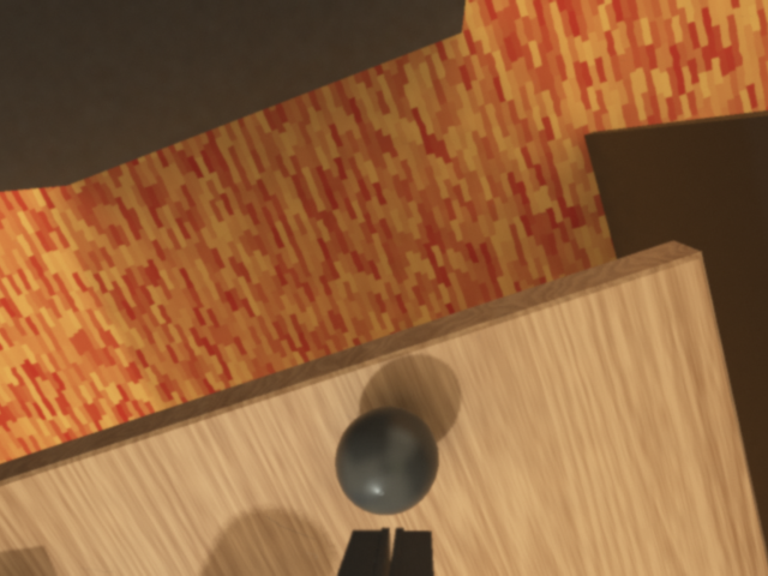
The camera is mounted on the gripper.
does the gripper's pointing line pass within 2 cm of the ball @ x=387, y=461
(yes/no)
no
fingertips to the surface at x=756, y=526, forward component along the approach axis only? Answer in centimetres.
11.7 cm
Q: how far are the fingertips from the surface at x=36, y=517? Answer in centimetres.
23.7 cm
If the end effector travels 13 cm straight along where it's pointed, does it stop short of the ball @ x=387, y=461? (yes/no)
no
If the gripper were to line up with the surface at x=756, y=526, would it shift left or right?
right
